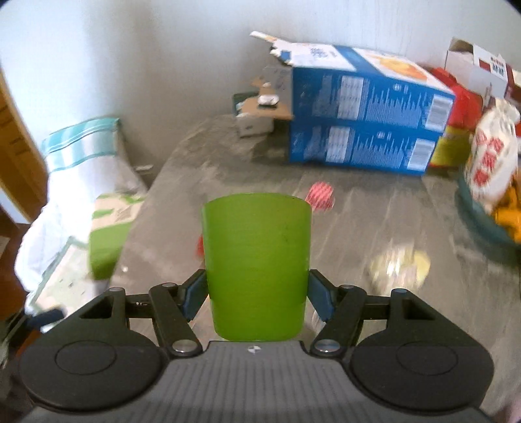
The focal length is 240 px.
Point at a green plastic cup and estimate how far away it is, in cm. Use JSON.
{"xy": [256, 237], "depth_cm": 11.1}
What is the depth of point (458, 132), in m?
0.362
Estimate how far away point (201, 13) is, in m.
0.436
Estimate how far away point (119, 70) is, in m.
0.549
